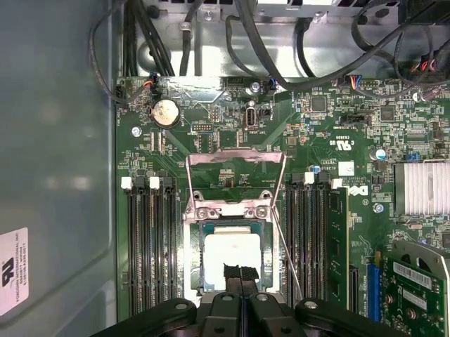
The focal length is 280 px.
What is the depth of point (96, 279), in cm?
18.8
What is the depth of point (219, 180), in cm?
22.4
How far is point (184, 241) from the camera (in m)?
0.220
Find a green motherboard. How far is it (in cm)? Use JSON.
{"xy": [299, 172], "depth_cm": 22.7}
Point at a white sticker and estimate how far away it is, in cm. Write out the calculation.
Location: (13, 241)
Edges: (14, 231), (14, 307)
Apparent span = 307 − 231 = 76 px
Physical span ≈ 3.0 cm
Distance from the camera = focal length × physical span ÷ apparent span = 280 × 3.0 ÷ 76 = 11.1 cm
